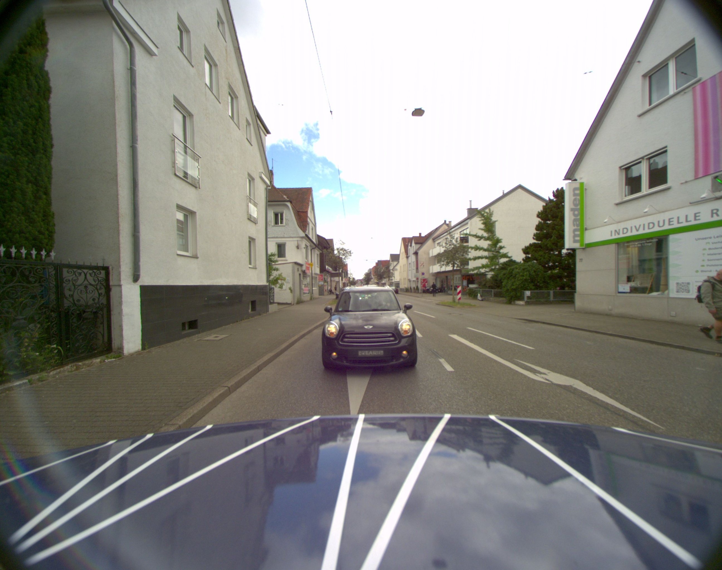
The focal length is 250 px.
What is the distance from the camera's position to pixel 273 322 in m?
11.1

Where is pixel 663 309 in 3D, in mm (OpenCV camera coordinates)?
(10602, 772, 8927)

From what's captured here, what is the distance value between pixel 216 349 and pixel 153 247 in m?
2.89

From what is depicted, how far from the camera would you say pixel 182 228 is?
7.57 m

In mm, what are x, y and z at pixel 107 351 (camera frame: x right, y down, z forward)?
(-5144, 1279, 5107)

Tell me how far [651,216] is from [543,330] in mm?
5822

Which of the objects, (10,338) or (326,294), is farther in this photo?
(326,294)

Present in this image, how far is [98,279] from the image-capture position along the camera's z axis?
5132mm

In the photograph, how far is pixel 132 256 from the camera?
5.38 meters

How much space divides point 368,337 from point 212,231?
7305 millimetres

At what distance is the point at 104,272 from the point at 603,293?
55.5 feet

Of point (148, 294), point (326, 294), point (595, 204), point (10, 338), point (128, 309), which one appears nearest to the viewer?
point (10, 338)

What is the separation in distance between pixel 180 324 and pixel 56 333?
272 cm

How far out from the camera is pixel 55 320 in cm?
429

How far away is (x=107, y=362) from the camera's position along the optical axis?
16.8 feet

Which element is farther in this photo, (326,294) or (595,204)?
(326,294)

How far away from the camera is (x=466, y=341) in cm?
743

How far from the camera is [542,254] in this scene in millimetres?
17380

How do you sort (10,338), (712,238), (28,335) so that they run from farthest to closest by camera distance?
(712,238) > (28,335) > (10,338)

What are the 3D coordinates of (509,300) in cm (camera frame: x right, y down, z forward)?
(1037, 89, 1784)

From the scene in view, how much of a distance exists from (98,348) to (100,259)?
1827 millimetres

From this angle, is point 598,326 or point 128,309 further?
point 598,326

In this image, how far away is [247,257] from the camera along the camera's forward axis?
11.3 m
